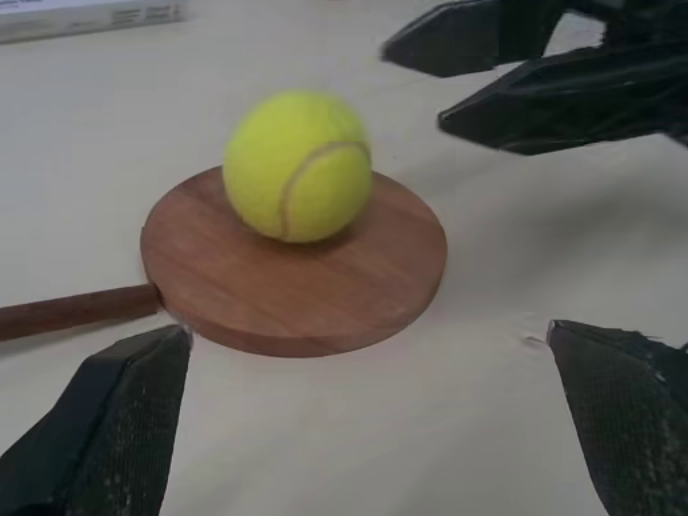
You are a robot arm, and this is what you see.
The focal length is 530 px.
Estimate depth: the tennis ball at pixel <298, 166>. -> 208 millimetres
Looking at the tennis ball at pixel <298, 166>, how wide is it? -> 62 millimetres
